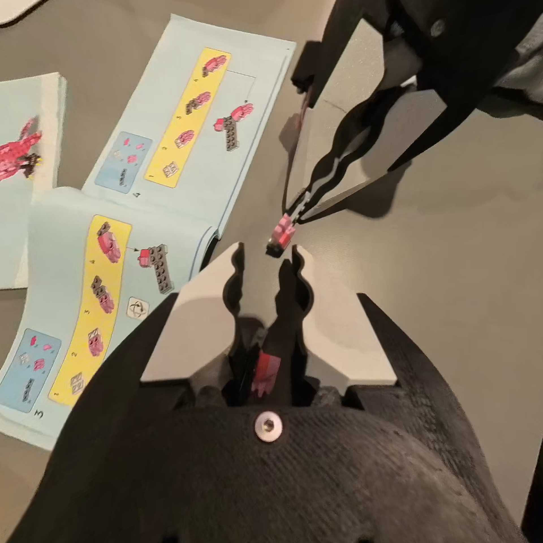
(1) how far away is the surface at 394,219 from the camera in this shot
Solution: Approx. 18.1 centimeters
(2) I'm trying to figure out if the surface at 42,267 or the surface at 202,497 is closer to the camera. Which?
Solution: The surface at 202,497
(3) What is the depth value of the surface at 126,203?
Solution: Approx. 19.0 centimeters
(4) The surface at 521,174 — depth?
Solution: Approx. 18.4 centimeters
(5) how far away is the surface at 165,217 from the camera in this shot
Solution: Approx. 16.8 centimeters
